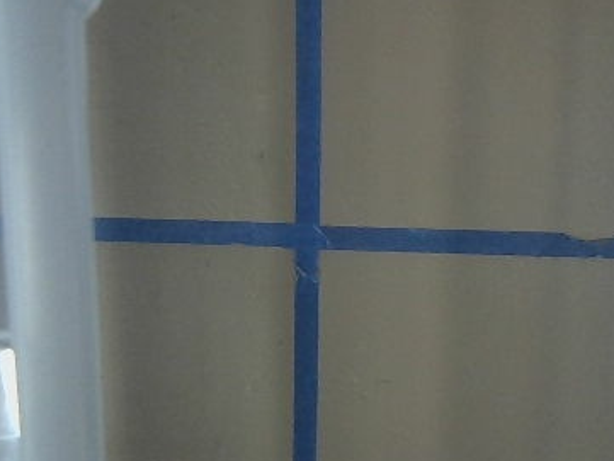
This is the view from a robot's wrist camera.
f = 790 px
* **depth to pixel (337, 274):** 12.5 inches
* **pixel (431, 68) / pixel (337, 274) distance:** 3.5 inches
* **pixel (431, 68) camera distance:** 11.6 inches
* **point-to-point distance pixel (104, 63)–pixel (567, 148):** 7.1 inches
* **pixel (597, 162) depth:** 11.7 inches
